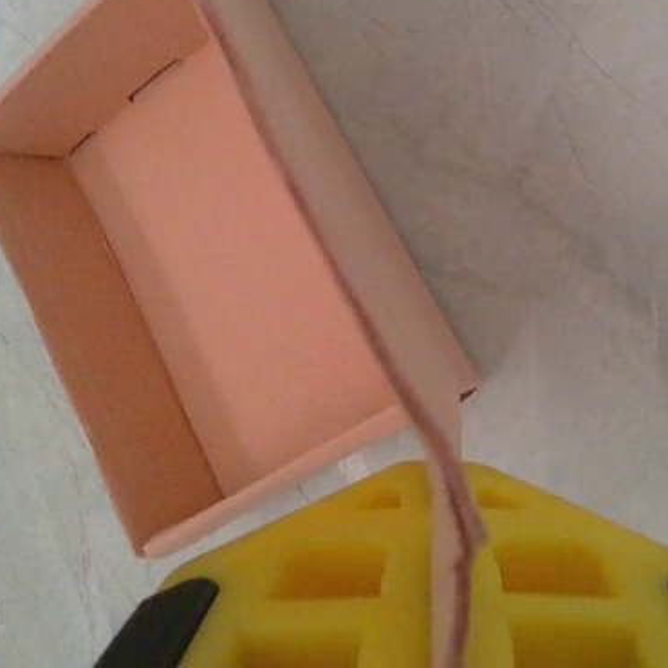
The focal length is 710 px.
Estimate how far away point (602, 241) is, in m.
0.20
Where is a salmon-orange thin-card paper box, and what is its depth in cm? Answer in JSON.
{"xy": [241, 320], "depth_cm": 23.5}
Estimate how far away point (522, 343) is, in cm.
20.9
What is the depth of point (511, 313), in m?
0.21
